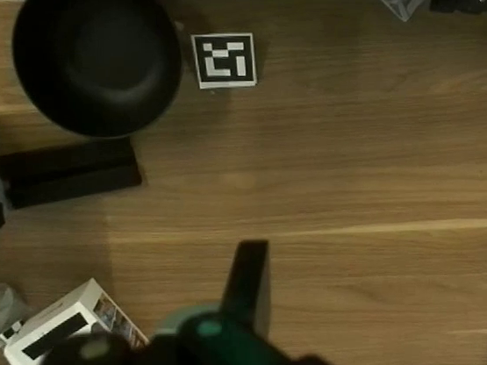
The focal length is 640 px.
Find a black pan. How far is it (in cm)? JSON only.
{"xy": [96, 53], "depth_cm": 72.0}
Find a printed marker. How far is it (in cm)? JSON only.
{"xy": [225, 61], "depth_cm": 71.8}
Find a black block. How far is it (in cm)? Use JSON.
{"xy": [70, 173], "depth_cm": 76.5}
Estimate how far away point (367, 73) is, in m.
0.749
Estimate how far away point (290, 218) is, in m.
0.806
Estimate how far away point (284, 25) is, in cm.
72.5
